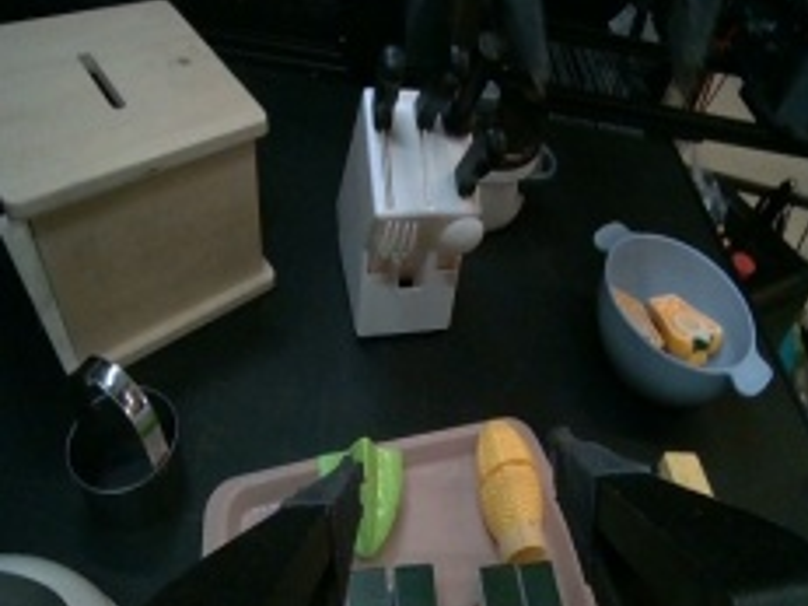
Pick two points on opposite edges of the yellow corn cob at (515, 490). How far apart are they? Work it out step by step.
Actual size ~ 3.5 cm
Opposite edges: (481, 495), (540, 487)
Size in the image = sqrt((540 - 481)**2 + (495 - 487)**2) = 60 px
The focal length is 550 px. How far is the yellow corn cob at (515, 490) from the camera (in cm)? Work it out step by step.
Depth = focal length * actual size / size in the image = 550 * 3.5 / 60 = 32.1 cm
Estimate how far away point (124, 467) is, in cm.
31.6
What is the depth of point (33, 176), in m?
0.286
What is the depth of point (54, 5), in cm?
57.8
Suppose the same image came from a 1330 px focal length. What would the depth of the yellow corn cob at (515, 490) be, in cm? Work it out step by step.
Depth = focal length * actual size / size in the image = 1330 * 3.5 / 60 = 77.6 cm
